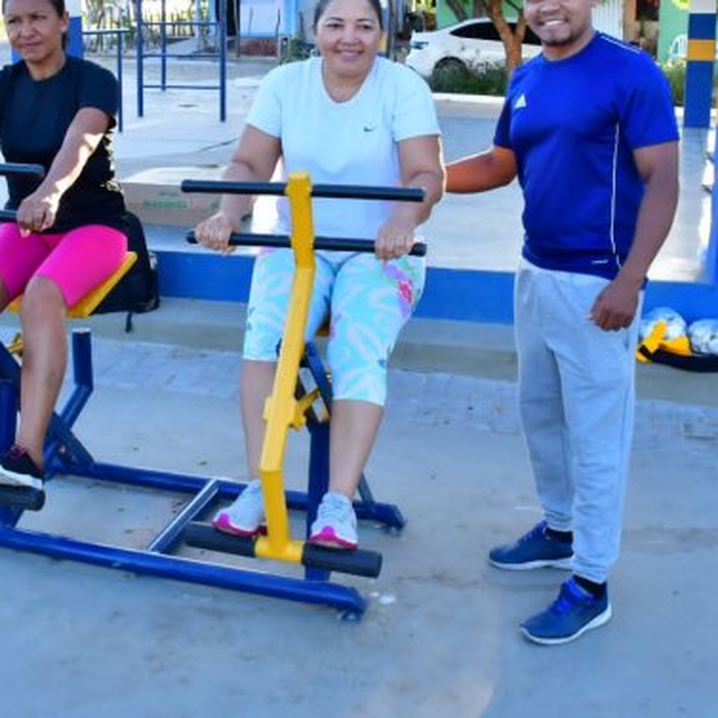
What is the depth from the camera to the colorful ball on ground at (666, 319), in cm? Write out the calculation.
Edges: (640, 325), (687, 325)
True size across the view ≈ 20.2 cm
Size in the image = 687 − 640 = 47 px
Focal length ≈ 1210 px
Depth = focal length × true size ÷ size in the image = 1210 × 20.2 ÷ 47 = 520.0 cm
